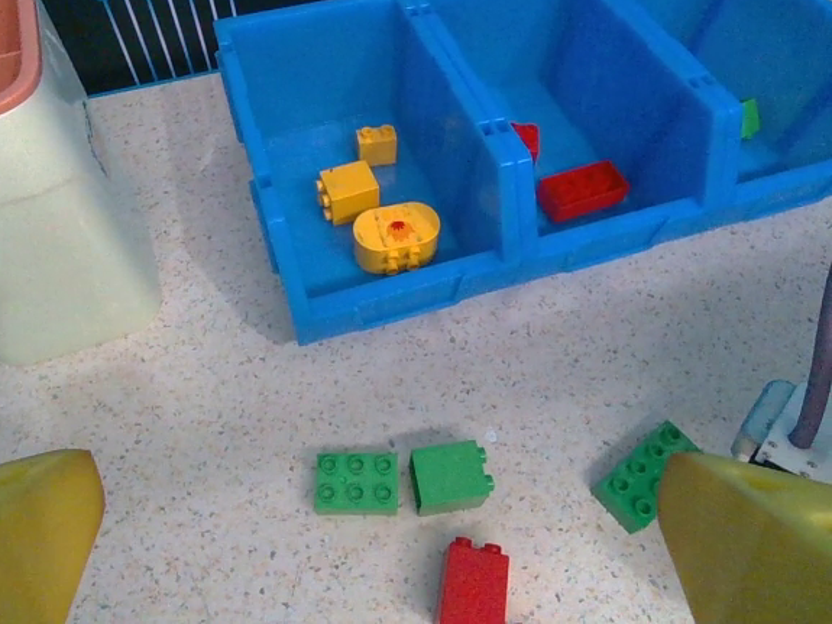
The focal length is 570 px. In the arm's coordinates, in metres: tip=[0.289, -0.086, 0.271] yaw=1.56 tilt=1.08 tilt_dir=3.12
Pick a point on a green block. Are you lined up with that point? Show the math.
Green block: at (627, 492)
Going straight down, the gripper lands at: (368, 611)
Offset right in the picture ≈ 0.148 m
Offset up in the picture ≈ 0.060 m
Picture right, in the arm's axes = (cos(yaw), sin(yaw)) = (cos(1.56), sin(1.56)) = (0.011, 1.000)
Picture up, in the arm's axes = (-sin(yaw), cos(yaw)) = (-1.000, 0.011)
Move = offset right * picture right + offset up * picture up = 0.148 * (0.011, 1.000) + 0.060 * (-1.000, 0.011) = (-0.058, 0.149) m
New position = tip + move = (0.289, -0.086) + (-0.058, 0.149) = (0.231, 0.063) m
Length of the move = sqrt((-0.058)^2 + 0.149^2) = 0.160 m
Lined up (within 0.02 m)? 0.160 >= 0.02, so no
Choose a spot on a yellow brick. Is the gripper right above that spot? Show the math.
Yellow brick: at (347, 188)
Going straight down, the gripper lands at: (368, 611)
Offset right in the picture ≈ -0.020 m
Offset up in the picture ≈ 0.274 m
Picture right, in the arm's axes = (cos(yaw), sin(yaw)) = (cos(1.56), sin(1.56)) = (0.011, 1.000)
Picture up, in the arm's axes = (-sin(yaw), cos(yaw)) = (-1.000, 0.011)
Move = offset right * picture right + offset up * picture up = -0.020 * (0.011, 1.000) + 0.274 * (-1.000, 0.011) = (-0.274, -0.017) m
New position = tip + move = (0.289, -0.086) + (-0.274, -0.017) = (0.015, -0.103) m
Length of the move = sqrt((-0.274)^2 + (-0.017)^2) = 0.275 m
Lined up (within 0.02 m)? 0.275 >= 0.02, so no
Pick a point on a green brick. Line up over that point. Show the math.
Green brick: at (358, 482)
Going straight down, the gripper lands at: (368, 611)
Offset right in the picture ≈ -0.007 m
Offset up in the picture ≈ 0.064 m
Picture right, in the arm's axes = (cos(yaw), sin(yaw)) = (cos(1.56), sin(1.56)) = (0.011, 1.000)
Picture up, in the arm's axes = (-sin(yaw), cos(yaw)) = (-1.000, 0.011)
Move = offset right * picture right + offset up * picture up = -0.007 * (0.011, 1.000) + 0.064 * (-1.000, 0.011) = (-0.064, -0.006) m
New position = tip + move = (0.289, -0.086) + (-0.064, -0.006) = (0.225, -0.092) m
Length of the move = sqrt((-0.064)^2 + (-0.006)^2) = 0.064 m
Lined up before moving (within 0.02 m)? 0.064 >= 0.02, so no
